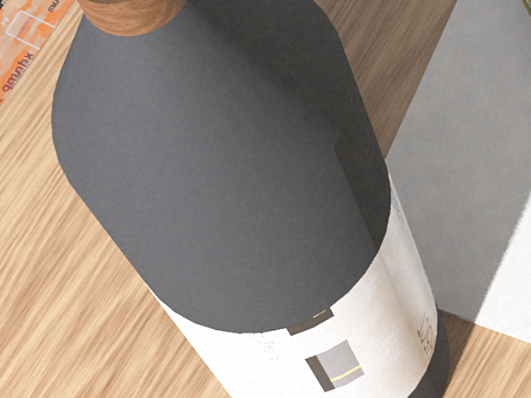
> Estimate the camera's range to pixel (x=333, y=85). Measure in centimetres.
48.3cm
> What is the depth value of pixel (x=426, y=364) in centimetres?
65.1cm
> Which object has the greater depth, pixel (x=444, y=381) or pixel (x=67, y=84)?
pixel (x=444, y=381)
> Is it more than 90cm from the camera to pixel (x=418, y=307)? (Y/N)
N
> Can you tell me which is farther away, pixel (x=498, y=123) or pixel (x=414, y=268)?
pixel (x=498, y=123)
> How far off is pixel (x=418, y=307) from pixel (x=426, y=364) in centimetres?
4.1cm
> Using depth, how far is pixel (x=444, y=381) from pixel (x=414, y=268) in centimetres?
9.6cm
